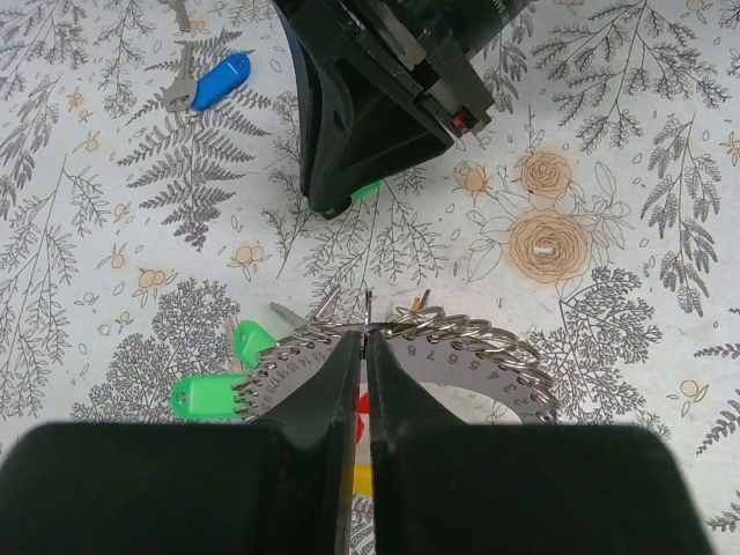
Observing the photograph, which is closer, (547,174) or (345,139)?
(345,139)

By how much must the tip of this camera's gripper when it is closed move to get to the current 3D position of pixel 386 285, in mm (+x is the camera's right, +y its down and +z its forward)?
(11, -18, 88)

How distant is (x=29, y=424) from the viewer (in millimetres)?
245

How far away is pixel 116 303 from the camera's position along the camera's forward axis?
0.844ft

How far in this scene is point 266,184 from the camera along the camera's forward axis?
10.42 inches

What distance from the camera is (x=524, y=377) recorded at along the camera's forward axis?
0.153m

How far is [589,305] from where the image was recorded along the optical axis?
219 millimetres

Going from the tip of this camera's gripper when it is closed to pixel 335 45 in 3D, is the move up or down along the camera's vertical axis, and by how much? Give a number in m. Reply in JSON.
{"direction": "up", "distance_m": 0.089}

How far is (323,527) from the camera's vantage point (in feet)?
0.202

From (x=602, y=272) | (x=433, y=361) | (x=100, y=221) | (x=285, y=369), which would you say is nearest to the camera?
(x=433, y=361)

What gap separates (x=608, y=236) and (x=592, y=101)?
0.081m

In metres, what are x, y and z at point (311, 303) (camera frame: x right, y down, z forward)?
(-0.033, 0.011, 0.241)

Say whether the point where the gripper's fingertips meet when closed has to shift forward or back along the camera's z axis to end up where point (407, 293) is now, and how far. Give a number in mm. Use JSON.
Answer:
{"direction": "forward", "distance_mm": 85}

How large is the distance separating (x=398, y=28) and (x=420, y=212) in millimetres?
123

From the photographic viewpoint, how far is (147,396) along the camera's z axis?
0.786 ft

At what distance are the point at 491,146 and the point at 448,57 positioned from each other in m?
0.113

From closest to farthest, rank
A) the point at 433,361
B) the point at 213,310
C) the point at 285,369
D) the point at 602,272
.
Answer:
the point at 433,361
the point at 285,369
the point at 602,272
the point at 213,310

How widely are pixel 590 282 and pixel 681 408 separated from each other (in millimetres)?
69

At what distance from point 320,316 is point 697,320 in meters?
0.183

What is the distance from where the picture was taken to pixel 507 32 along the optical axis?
0.883ft

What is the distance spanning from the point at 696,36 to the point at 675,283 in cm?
14.8

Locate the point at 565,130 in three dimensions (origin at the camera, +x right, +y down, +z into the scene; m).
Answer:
(0.107, -0.085, 0.247)

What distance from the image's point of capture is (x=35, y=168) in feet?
0.965

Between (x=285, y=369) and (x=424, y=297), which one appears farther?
(x=424, y=297)

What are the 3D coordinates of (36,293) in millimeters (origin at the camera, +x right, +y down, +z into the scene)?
(-202, 6, 267)

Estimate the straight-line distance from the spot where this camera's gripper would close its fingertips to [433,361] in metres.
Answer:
0.026
